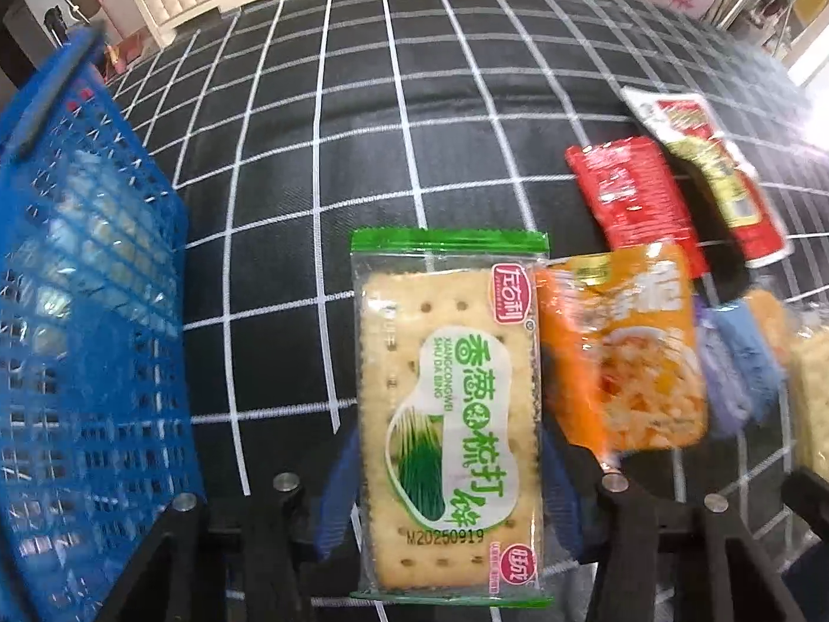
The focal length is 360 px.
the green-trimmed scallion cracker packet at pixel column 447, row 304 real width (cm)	5.2
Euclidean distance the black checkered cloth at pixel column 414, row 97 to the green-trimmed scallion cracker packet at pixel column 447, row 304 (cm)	13.0
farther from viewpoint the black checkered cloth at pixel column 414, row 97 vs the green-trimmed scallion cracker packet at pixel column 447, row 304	black checkered cloth
